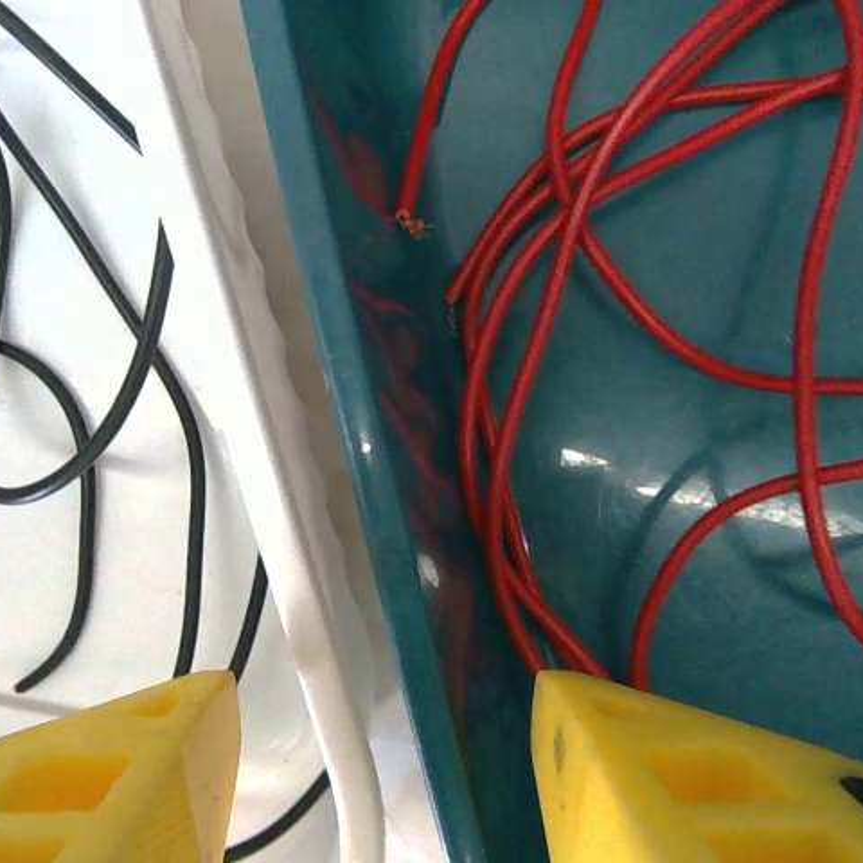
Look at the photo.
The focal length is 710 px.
Say whether the teal bin at x=635, y=441 is less than 10 centimetres from the pincer tips.
Yes.

